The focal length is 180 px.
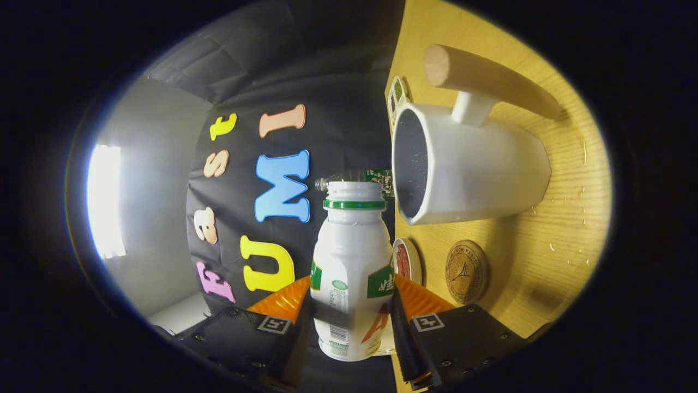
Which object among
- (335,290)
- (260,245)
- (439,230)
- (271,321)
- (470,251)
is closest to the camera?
(271,321)

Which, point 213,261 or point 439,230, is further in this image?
point 213,261

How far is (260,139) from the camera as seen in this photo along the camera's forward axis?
822 mm

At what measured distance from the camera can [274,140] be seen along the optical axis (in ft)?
2.68

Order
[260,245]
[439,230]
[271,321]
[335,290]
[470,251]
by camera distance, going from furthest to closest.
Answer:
[260,245], [439,230], [470,251], [335,290], [271,321]

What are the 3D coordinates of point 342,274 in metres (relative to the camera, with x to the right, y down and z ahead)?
(-0.007, 0.047, 0.095)

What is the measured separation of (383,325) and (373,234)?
8.6 cm

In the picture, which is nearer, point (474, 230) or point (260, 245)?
point (474, 230)

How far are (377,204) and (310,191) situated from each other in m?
0.71

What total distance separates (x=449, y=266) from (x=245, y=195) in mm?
920

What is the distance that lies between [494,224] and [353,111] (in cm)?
88.3

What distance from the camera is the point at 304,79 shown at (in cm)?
77.4

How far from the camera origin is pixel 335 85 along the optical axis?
0.80m

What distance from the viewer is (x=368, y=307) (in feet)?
0.31

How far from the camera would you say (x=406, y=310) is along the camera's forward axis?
8.3 centimetres

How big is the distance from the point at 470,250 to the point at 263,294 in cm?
93.0

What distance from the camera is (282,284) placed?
714 millimetres

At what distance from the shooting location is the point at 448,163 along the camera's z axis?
0.175 ft

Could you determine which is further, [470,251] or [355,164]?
[355,164]

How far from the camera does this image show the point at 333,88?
800mm

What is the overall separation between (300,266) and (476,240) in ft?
2.44

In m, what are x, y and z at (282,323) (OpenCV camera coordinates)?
(-0.035, 0.067, 0.062)

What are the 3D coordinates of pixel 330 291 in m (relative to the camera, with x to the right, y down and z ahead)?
(-0.015, 0.062, 0.097)
